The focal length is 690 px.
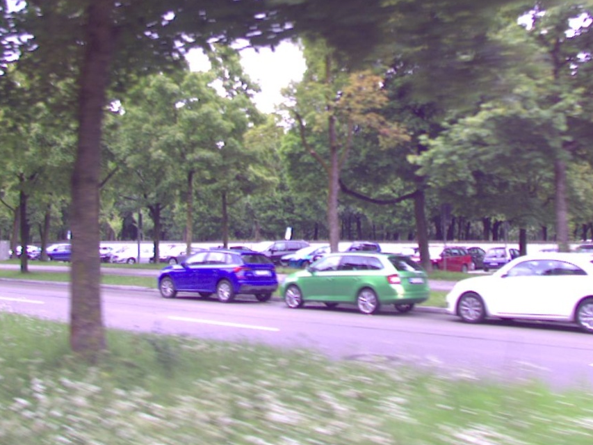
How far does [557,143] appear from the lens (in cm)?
1548

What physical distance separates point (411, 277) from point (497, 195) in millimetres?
12134

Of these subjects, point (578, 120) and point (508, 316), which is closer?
point (508, 316)

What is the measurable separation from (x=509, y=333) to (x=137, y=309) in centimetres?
966

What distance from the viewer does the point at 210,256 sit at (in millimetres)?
20666

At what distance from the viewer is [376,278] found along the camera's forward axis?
16.2 m

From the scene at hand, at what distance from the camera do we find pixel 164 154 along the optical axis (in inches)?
981

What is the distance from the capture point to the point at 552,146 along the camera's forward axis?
50.8 ft

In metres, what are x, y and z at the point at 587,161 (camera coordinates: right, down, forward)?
(7.47, -1.51, 17.56)

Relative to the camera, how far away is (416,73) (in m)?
4.87

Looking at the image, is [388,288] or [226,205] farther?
[226,205]

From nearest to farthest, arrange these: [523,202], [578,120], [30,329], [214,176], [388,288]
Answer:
[30,329]
[388,288]
[578,120]
[214,176]
[523,202]

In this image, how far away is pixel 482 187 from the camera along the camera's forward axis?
2599 cm

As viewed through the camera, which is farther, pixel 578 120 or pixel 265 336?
pixel 578 120

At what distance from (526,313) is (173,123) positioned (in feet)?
54.7

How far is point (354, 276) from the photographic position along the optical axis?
54.6 feet

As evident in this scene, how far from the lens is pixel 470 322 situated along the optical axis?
14287 mm

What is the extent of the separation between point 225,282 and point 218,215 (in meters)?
16.8

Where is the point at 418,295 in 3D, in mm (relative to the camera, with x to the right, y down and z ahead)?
(2897, 1684, 16216)

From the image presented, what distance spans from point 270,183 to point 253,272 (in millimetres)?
15101

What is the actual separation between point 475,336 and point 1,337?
7772 mm

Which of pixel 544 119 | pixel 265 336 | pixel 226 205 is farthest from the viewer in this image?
pixel 226 205

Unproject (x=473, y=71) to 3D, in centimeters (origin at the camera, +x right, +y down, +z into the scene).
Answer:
(137, -113, 532)
